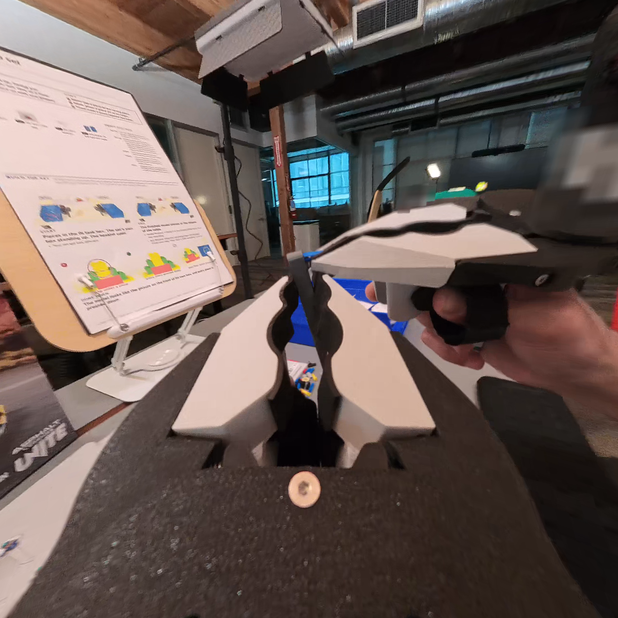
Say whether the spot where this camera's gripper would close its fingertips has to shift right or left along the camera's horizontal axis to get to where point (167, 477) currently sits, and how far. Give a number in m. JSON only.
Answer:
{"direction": "left", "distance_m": 0.030}

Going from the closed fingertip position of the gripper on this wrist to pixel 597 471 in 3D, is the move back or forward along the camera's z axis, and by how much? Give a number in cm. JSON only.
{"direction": "forward", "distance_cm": 9.8}

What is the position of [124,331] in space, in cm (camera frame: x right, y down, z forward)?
(-27.2, 3.2, 38.1)

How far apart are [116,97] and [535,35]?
577.5 centimetres

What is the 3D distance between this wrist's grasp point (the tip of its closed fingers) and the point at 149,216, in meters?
0.46

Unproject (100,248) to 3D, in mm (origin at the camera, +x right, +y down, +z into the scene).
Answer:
(-321, -93, 400)

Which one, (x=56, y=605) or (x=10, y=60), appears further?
(x=10, y=60)

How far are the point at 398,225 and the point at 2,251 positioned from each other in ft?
1.51

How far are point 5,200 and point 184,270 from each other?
233mm

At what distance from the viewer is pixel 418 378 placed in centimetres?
7.8

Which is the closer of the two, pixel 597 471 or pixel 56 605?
pixel 56 605

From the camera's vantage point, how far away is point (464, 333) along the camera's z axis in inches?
5.21

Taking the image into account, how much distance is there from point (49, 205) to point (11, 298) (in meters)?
1.52

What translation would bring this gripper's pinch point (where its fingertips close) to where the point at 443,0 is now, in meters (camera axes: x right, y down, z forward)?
(1.250, -2.852, 2.259)

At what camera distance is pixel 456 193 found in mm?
1133

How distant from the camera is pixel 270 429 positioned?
7.1cm

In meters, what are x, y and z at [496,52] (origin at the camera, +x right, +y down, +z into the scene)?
(2.788, -3.801, 3.849)

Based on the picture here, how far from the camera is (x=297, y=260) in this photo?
0.13 metres

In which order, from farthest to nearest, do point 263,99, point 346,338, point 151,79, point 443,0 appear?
point 151,79
point 443,0
point 263,99
point 346,338

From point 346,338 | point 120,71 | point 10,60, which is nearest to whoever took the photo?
point 346,338

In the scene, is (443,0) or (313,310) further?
(443,0)

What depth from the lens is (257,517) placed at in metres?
0.05

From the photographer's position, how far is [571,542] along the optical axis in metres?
0.20

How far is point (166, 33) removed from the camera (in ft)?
11.77

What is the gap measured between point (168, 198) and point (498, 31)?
18.501 feet

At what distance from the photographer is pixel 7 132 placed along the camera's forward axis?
35.4 centimetres

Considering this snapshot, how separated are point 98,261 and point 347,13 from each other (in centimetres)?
457.4
